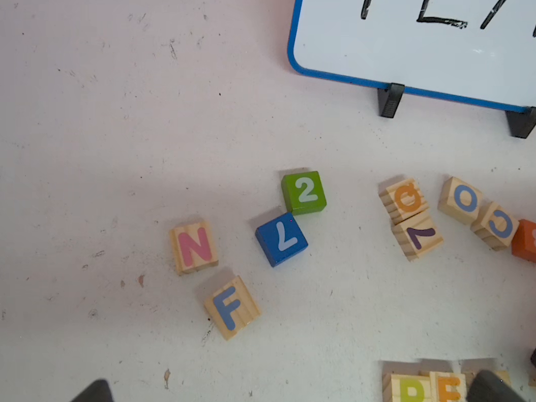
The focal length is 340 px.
The block located at (280, 238) is how far from the camera? Tell me briefly. About 25.5 cm.
Planning a pinch grasp on the block located at (280, 238): how wide is it? Tell me briefly. 3.2 cm wide.
